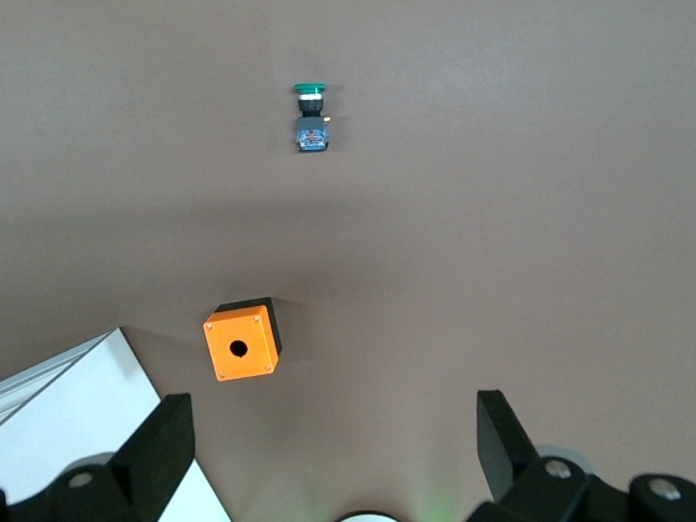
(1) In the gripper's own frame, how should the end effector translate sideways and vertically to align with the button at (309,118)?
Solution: To center the button at (309,118) on the tool axis, the gripper moves 52mm to the left and 136mm up.
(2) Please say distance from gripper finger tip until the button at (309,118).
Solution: The distance from the fingertips to the button at (309,118) is 447mm.
